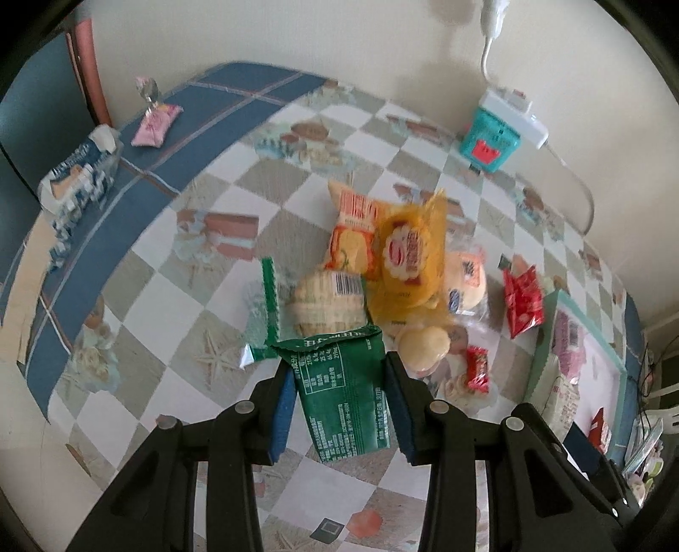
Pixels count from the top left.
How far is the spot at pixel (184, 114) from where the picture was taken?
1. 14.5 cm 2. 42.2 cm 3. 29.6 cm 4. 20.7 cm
3
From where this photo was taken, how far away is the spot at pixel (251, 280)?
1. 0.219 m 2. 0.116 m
1
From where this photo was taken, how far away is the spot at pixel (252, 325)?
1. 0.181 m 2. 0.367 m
1
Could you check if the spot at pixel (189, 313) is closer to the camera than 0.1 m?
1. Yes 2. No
2
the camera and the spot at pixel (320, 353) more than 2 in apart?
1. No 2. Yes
2
